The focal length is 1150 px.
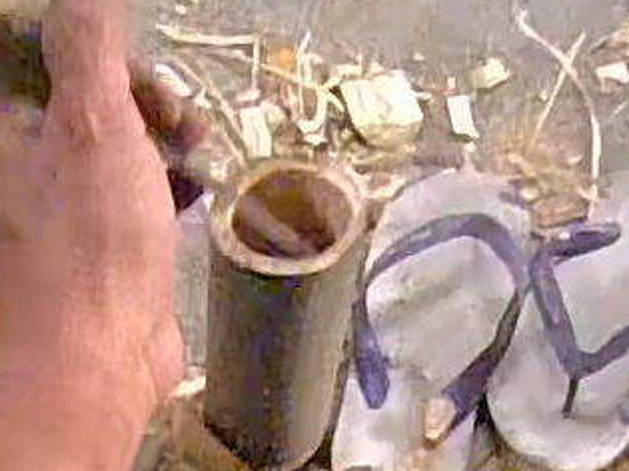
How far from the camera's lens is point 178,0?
891mm

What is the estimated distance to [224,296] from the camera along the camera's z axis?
64.4 cm

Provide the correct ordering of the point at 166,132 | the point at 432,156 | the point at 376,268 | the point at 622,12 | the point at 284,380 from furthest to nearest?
the point at 622,12, the point at 432,156, the point at 376,268, the point at 284,380, the point at 166,132

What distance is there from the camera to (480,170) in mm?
802

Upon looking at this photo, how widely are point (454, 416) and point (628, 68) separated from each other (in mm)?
327

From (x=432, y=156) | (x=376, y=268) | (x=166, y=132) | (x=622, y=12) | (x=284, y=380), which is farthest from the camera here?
(x=622, y=12)

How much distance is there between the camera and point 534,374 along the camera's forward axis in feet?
2.25

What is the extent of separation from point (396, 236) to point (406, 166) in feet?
0.23

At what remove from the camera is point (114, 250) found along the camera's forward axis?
31.1 cm

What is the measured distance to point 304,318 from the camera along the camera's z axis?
0.66m

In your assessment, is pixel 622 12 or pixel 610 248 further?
pixel 622 12

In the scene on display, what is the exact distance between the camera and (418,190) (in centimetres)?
78.1

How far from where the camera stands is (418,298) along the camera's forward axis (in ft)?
2.36

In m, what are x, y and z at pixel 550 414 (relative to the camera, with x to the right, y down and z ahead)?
(0.139, 0.105, 0.674)

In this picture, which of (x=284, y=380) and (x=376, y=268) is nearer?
(x=284, y=380)

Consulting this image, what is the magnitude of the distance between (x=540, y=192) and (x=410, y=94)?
0.400 feet

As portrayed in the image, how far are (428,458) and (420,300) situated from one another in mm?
101

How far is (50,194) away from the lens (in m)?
0.32

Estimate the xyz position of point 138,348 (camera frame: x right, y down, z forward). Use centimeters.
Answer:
(-4.9, 3.1, 31.5)

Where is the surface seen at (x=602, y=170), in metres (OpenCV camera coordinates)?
(0.200, -0.045, 0.807)

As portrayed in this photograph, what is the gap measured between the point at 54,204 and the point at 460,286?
1.455ft

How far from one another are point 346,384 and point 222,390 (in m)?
0.08

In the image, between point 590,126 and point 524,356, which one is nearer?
point 524,356
